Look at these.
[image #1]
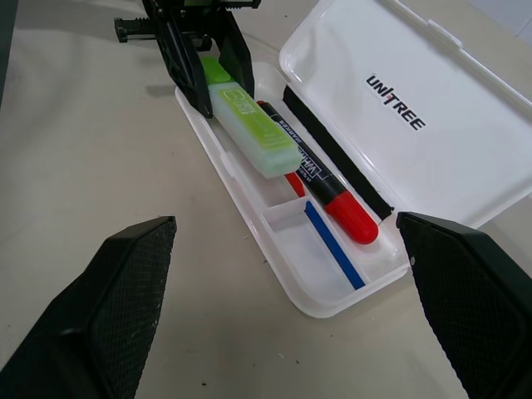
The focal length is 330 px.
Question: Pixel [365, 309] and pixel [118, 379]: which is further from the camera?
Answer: pixel [365, 309]

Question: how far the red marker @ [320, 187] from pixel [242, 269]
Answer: 7.1 centimetres

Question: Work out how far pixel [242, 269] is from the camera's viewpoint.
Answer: 18.0 centimetres

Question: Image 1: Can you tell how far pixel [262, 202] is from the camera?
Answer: 20.4 centimetres

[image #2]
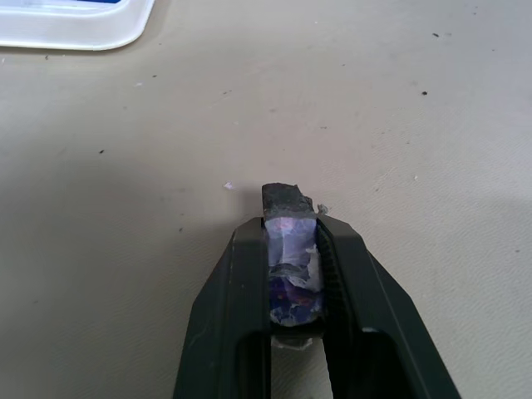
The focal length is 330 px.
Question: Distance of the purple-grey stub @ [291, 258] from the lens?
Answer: 8.2 centimetres

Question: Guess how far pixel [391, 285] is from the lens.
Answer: 6.5 centimetres

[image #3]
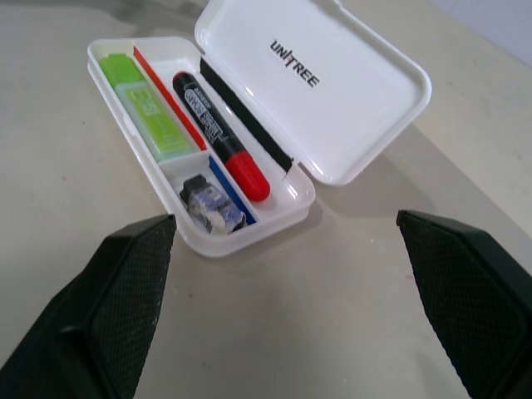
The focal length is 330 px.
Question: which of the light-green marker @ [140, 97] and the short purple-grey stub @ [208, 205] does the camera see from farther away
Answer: the light-green marker

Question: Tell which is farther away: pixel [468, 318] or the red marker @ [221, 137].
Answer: the red marker @ [221, 137]

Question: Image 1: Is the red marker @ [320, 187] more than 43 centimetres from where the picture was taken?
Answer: no

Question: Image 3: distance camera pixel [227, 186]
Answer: 20.0 centimetres

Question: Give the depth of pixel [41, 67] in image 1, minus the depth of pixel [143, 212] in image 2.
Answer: 11.2 centimetres

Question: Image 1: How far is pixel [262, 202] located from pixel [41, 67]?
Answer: 18.5 centimetres

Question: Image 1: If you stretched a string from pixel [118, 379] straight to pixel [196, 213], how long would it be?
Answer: 13.5 centimetres

